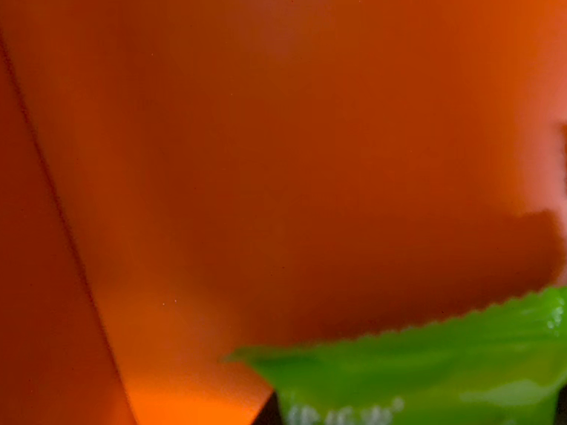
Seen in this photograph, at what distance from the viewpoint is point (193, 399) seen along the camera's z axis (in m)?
0.111

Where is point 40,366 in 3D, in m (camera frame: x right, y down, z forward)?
(-0.035, 0.021, 0.095)

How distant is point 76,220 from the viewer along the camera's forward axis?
0.095m

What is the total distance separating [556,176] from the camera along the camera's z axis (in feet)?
0.217

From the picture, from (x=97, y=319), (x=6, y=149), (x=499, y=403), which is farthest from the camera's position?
(x=97, y=319)

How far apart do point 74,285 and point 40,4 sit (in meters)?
0.044

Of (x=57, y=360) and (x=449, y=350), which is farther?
(x=57, y=360)

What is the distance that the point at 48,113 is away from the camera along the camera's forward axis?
0.085m

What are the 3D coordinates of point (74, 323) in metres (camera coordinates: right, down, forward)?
(-0.033, 0.016, 0.101)

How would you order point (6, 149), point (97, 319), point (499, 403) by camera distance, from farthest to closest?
point (97, 319), point (6, 149), point (499, 403)

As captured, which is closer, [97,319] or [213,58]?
[213,58]

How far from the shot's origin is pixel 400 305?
0.086 metres

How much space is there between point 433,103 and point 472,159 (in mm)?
10

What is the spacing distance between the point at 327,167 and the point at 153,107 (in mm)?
26

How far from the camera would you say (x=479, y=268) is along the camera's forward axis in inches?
3.08

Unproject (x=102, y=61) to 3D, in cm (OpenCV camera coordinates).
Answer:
(-2.4, -2.1, 7.8)

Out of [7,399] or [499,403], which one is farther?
[7,399]

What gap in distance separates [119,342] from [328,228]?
4.7 centimetres

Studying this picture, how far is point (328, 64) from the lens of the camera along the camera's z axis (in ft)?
0.224

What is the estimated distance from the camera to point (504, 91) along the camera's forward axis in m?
0.062

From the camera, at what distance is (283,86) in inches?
2.83

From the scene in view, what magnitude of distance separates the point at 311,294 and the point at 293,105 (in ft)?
0.106
